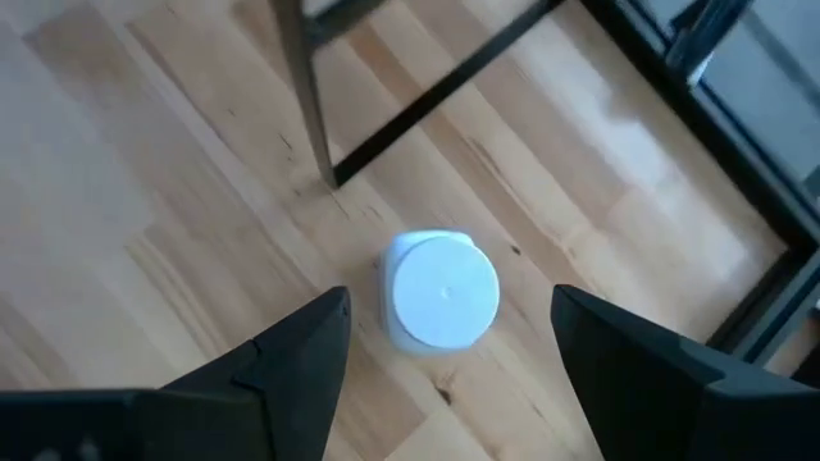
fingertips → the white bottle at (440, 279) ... 32 mm
